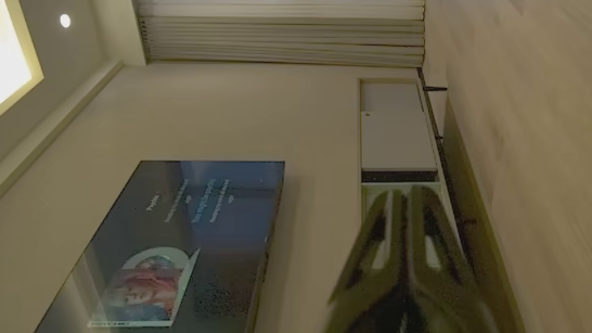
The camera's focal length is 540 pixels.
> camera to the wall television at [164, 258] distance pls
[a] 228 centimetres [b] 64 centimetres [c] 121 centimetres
[a] 228 centimetres
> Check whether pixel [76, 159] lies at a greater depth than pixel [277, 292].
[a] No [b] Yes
[b] Yes
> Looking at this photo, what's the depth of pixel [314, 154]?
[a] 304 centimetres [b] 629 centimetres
[a] 304 centimetres
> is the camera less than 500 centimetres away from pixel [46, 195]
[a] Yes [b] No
[a] Yes
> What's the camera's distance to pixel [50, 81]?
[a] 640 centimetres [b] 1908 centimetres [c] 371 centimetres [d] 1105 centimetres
[c] 371 centimetres
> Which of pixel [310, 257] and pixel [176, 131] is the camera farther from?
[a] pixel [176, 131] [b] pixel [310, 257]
[a] pixel [176, 131]
